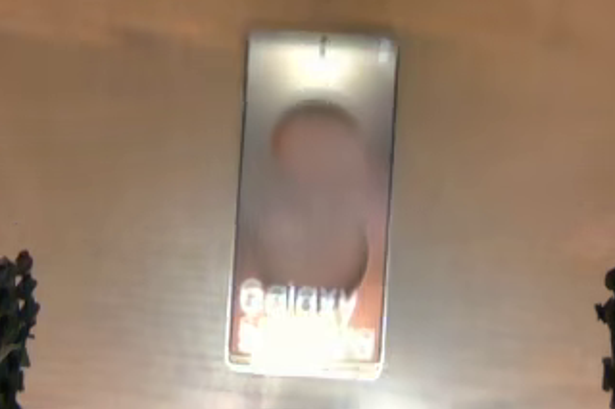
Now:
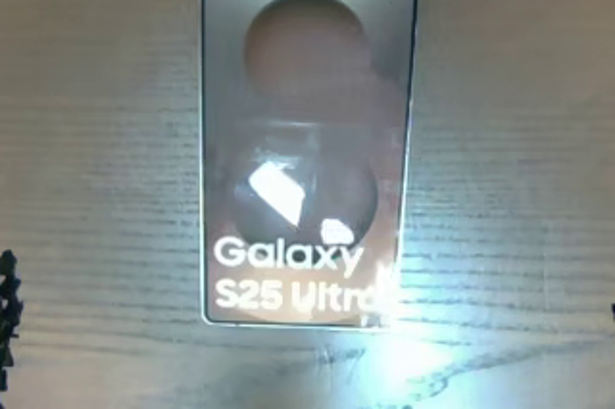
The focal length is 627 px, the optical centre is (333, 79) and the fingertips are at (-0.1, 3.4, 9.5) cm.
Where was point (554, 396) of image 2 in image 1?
out of view
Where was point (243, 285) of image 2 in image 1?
[259, 328]
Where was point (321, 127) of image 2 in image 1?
[326, 199]
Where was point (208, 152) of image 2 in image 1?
[240, 218]
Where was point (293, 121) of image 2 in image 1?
[305, 195]
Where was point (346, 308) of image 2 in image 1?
[342, 353]
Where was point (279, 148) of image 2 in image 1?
[294, 214]
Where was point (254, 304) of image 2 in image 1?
[268, 344]
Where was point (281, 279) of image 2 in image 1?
[291, 324]
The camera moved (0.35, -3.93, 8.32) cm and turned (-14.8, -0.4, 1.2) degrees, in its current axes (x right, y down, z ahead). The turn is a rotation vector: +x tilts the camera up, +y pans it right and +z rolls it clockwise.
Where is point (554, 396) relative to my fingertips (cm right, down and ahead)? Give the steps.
Same point in image 1: out of view, so can't triangulate
Estimated depth ≈ 27.6 cm
Right of the camera ≈ 9.8 cm
Down from the camera ≈ 14.1 cm
Offset = (right, down, depth) - fingertips = (9.8, 14.1, 27.6) - (-0.1, 3.4, 9.5) = (9.9, 10.7, 18.1) cm
Between the fingers? no
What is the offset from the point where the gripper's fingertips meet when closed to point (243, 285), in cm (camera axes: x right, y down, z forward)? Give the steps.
Same point in image 1: (259, 328)
Lens distortion: small
Without the rotation = (259, 328) rotated by (14.8, 0.4, -1.2) degrees = (271, 156)
Parallax in y = 156 - 285 = -129 px
Pixels from centre = 156 - 79 = 77 px
Depth = (focal length × move down - pixels from centre × move ahead) / parallax = (627 × (-3.93) - 77 × 8.32) / (-129) = (-2464.11 - 640.64) / (-129) = -3104.75 / (-129) = 24.1 cm
Right of the camera = (x - centre x) × depth / focal length = (243 - 333) × 24.1 / 627 = -3.5 cm
Down from the camera = (y - centre y) × depth / focal length = (285 - 79) × 24.1 / 627 = 7.9 cm
Offset = (right, down, depth) - fingertips = (-3.5, 7.9, 24.1) - (-0.1, 3.4, 9.5) = (-3.4, 4.5, 14.6) cm
Between the fingers? no
